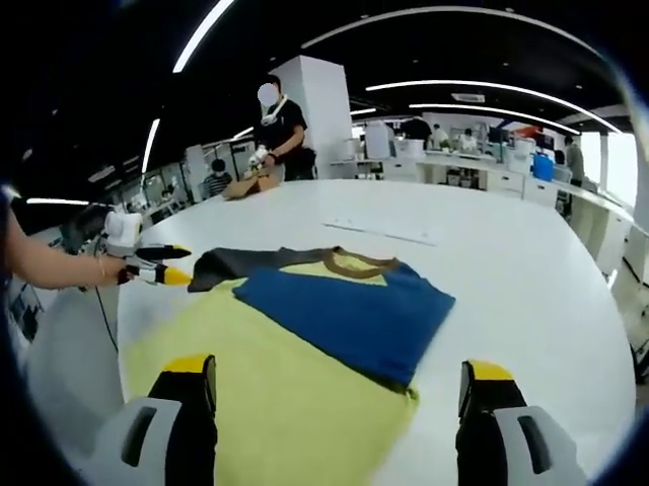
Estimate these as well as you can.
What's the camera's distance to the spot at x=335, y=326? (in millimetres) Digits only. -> 248
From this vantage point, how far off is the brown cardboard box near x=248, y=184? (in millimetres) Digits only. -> 1175
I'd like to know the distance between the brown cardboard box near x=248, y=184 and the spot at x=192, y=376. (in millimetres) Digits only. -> 1305
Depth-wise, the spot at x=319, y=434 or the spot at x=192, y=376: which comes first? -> spot at x=192, y=376
